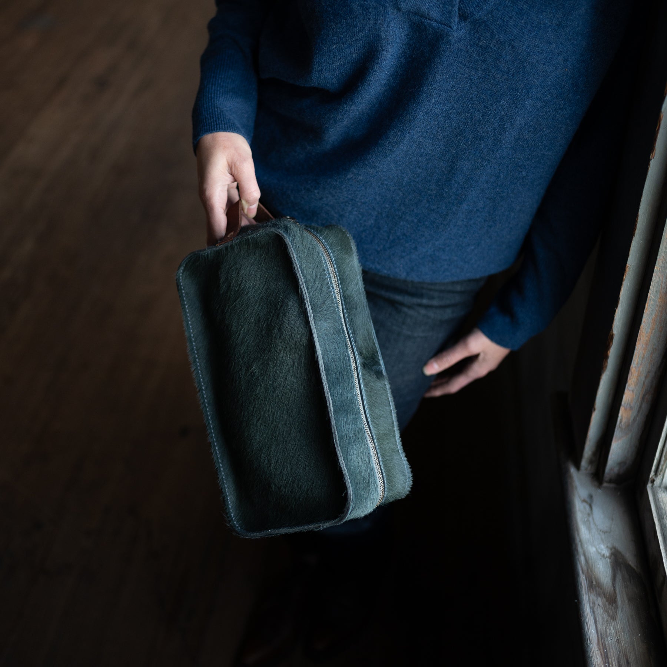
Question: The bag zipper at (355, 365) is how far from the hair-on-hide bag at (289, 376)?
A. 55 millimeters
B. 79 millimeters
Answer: A

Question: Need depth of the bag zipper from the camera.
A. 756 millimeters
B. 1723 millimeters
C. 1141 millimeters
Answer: A

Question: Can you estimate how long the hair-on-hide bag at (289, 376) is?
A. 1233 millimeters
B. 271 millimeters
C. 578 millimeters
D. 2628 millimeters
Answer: B

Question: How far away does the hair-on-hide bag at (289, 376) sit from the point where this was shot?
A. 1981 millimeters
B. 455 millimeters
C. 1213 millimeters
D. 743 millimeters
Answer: D

